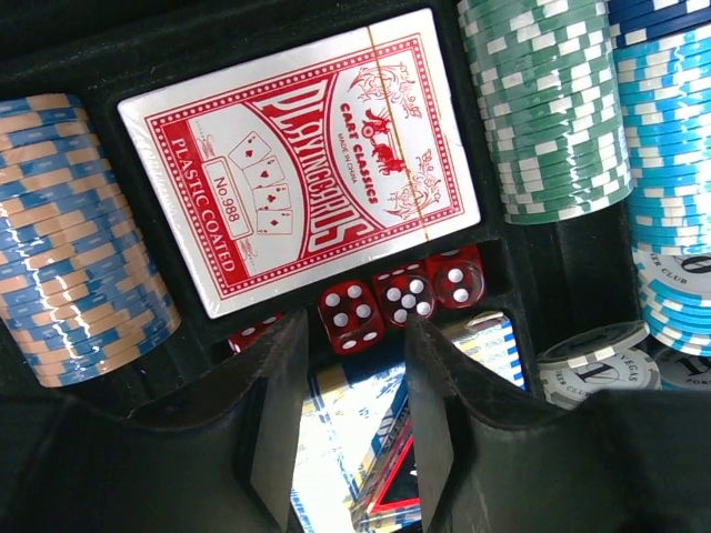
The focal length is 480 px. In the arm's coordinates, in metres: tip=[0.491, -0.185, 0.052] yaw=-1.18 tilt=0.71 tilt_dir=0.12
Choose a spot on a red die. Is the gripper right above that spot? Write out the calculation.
Red die: pixel (347, 305)
Where the gripper would land: (350, 325)
Gap right in the picture: about -0.001 m
Gap up in the picture: about 0.006 m
Picture right, in the arm's axes = (cos(yaw), sin(yaw)) = (cos(-1.18), sin(-1.18)) = (0.381, -0.925)
Picture up, in the arm's axes = (-sin(yaw), cos(yaw)) = (0.925, 0.381)
Move = gap right * picture right + gap up * picture up = -0.001 * (0.381, -0.925) + 0.006 * (0.925, 0.381) = (0.005, 0.003) m
Goal = tip + move = (0.491, -0.185) + (0.005, 0.003) = (0.496, -0.182) m
Distance to move = sqrt(0.005^2 + 0.003^2) = 0.006 m
Lined up (within 0.02 m)? 0.006 < 0.02, so yes
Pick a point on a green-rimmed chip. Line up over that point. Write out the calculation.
Green-rimmed chip: pixel (501, 156)
Where the gripper would land: (350, 325)
Gap right in the picture: about 0.044 m
Gap up in the picture: about 0.052 m
Picture right, in the arm's axes = (cos(yaw), sin(yaw)) = (cos(-1.18), sin(-1.18)) = (0.381, -0.925)
Picture up, in the arm's axes = (-sin(yaw), cos(yaw)) = (0.925, 0.381)
Move = gap right * picture right + gap up * picture up = 0.044 * (0.381, -0.925) + 0.052 * (0.925, 0.381) = (0.065, -0.021) m
Goal = tip + move = (0.491, -0.185) + (0.065, -0.021) = (0.556, -0.206) m
Distance to move = sqrt(0.065^2 + (-0.021)^2) = 0.068 m
Already lined up (within 0.02 m)? 0.068 >= 0.02, so no
